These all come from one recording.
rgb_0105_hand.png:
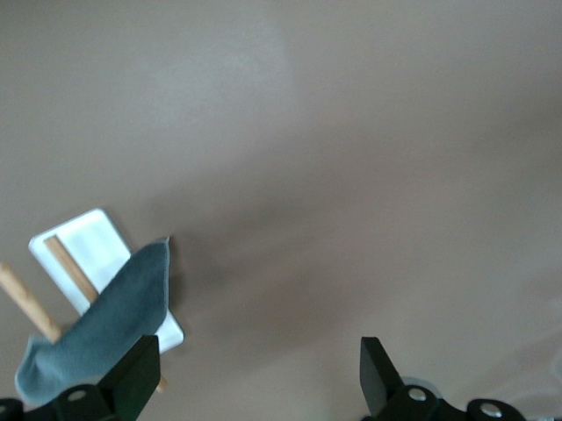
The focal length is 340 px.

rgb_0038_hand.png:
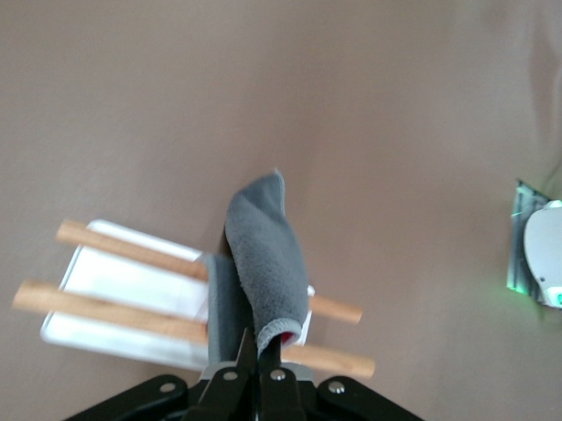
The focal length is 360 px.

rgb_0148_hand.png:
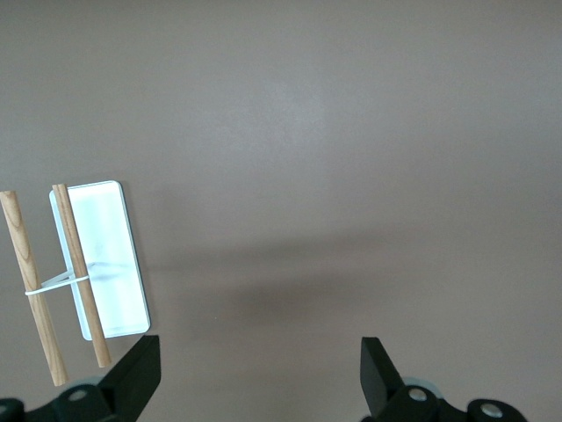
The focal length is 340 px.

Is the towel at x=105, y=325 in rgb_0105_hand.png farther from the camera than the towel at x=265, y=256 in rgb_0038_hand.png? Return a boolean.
True

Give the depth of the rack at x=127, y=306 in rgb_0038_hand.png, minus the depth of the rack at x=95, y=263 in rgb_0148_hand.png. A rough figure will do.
-31 centimetres.

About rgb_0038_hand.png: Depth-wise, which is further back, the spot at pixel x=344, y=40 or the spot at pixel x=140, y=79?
The spot at pixel x=344, y=40.

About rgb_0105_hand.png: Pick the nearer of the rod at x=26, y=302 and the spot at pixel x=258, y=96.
The rod at x=26, y=302.

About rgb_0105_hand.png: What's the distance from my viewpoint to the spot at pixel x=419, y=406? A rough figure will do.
10 centimetres.

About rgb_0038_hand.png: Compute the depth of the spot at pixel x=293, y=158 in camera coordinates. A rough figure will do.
43 centimetres.

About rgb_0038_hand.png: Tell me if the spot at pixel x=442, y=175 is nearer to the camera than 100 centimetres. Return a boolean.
True

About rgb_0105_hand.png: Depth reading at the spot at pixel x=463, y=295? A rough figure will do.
62 centimetres.

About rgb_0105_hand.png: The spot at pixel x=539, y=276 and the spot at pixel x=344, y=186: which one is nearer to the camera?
The spot at pixel x=344, y=186.

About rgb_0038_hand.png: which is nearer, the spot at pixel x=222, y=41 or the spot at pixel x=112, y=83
The spot at pixel x=112, y=83.

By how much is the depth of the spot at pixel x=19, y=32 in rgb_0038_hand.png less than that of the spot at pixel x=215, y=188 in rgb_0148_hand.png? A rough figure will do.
17 centimetres.

